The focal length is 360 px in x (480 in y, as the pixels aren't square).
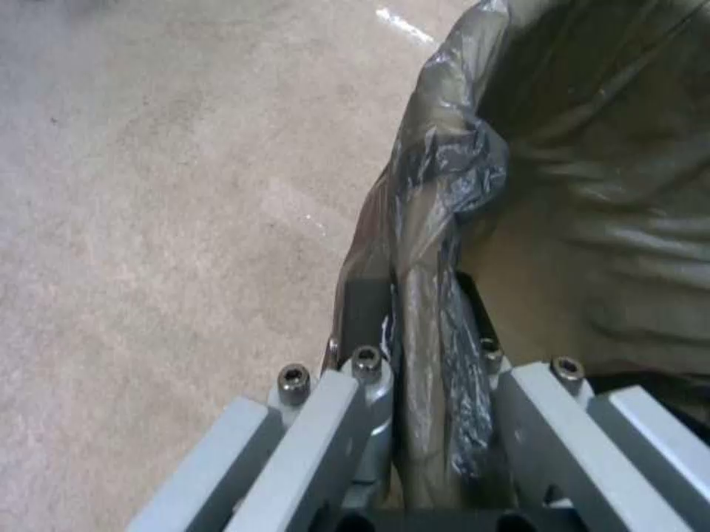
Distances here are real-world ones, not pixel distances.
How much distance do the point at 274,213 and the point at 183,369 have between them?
6.76 inches

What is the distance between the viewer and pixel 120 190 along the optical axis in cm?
40.0

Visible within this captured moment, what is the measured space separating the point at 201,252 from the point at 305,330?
134 mm

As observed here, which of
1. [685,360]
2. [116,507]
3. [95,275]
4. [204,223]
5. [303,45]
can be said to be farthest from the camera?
[303,45]

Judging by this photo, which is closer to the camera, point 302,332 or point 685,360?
point 685,360

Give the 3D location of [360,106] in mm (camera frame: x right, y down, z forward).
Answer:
(8, -191, 567)

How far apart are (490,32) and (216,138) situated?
1.323ft

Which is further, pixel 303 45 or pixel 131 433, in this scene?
pixel 303 45

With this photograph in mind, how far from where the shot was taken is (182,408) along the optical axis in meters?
0.34

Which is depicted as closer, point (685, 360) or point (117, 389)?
point (685, 360)

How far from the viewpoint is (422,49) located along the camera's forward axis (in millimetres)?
670

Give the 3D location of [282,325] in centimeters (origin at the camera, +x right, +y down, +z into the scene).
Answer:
(-7.9, 4.5, 39.4)

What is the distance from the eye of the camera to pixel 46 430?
298 mm

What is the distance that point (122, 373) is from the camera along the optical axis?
0.33 metres

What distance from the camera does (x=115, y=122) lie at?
1.413 feet

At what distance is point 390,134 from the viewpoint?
56.0 centimetres

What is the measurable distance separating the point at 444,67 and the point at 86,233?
388mm

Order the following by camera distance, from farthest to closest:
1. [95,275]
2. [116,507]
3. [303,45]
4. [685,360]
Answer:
1. [303,45]
2. [95,275]
3. [116,507]
4. [685,360]

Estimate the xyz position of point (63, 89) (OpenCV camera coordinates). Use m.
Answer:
(-0.346, -0.161, 0.428)

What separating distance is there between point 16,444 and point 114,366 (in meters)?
0.08

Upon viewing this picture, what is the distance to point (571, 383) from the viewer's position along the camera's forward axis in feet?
0.31

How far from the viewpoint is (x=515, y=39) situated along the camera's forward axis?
0.501ft

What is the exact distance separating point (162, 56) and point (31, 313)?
0.986 feet
